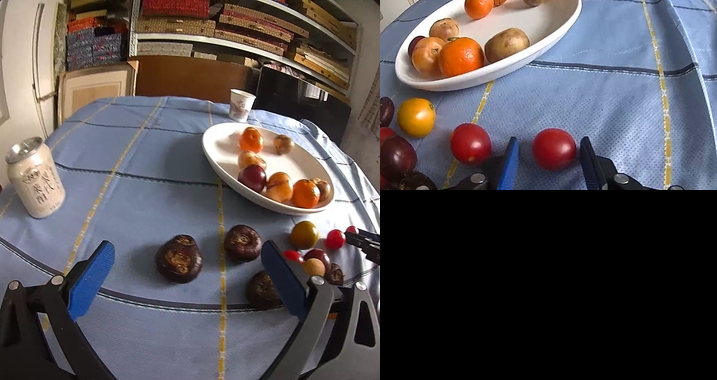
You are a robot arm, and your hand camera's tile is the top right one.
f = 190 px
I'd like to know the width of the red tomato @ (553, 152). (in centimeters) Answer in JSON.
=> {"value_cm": 2.8}
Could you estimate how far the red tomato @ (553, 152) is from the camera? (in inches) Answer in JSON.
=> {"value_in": 4.3}
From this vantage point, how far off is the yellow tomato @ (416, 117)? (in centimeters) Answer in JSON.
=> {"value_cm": 13.3}
